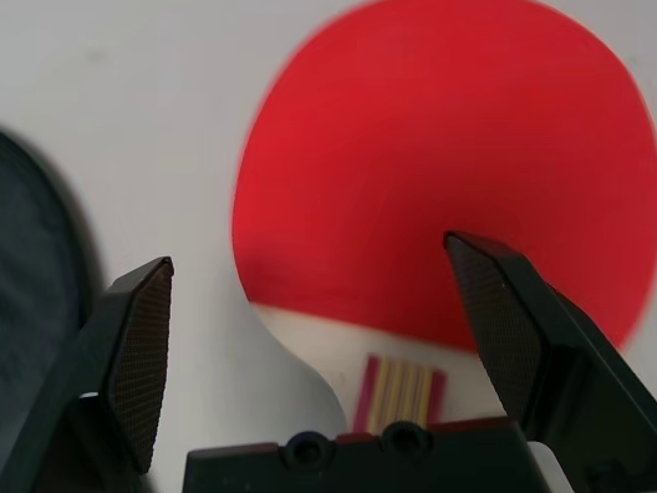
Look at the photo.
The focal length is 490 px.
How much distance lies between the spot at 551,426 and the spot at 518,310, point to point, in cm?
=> Approx. 2.2 cm
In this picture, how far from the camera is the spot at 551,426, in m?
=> Approx. 0.092 m
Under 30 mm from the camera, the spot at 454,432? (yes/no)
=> No
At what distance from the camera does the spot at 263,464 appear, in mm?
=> Approx. 63 mm
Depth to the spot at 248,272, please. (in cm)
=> Approx. 20.1 cm
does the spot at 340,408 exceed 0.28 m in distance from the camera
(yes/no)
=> No
